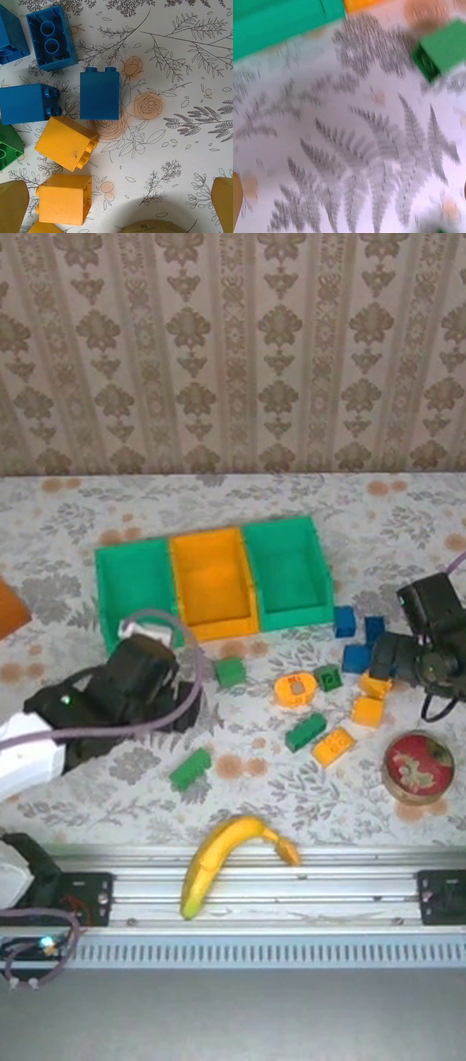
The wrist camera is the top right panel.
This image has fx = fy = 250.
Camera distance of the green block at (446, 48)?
Maybe 0.19 metres.
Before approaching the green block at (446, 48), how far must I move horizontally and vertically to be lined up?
Shift 0.07 metres to the right and 0.02 metres up.
